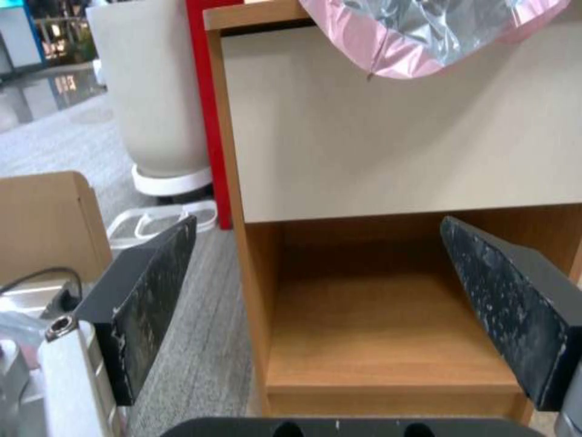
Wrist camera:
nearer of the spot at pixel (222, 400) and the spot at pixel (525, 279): The spot at pixel (525, 279)
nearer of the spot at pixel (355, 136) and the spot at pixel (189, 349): The spot at pixel (355, 136)
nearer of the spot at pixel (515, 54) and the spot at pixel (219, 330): The spot at pixel (515, 54)
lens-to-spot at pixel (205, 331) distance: 24 in
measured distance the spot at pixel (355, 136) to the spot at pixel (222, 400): 16 in
